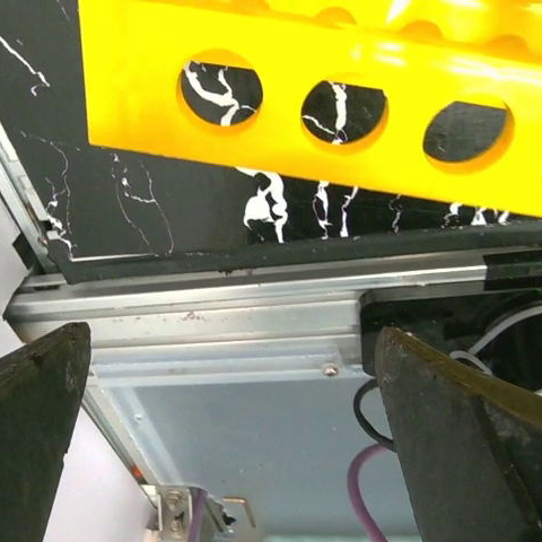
Right now, the yellow slotted rack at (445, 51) is 9.3 centimeters from the gripper tips.
